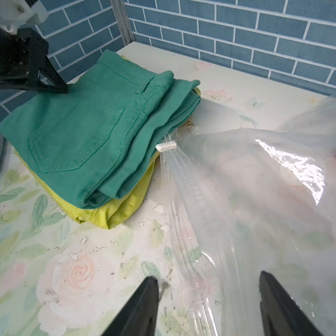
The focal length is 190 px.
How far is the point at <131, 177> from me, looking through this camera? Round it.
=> 29 cm.
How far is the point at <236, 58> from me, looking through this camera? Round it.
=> 57 cm.
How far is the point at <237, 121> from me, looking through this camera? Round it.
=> 43 cm.
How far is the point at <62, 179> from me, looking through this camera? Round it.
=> 28 cm.
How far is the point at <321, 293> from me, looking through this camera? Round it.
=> 22 cm.
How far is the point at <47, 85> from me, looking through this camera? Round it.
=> 34 cm.
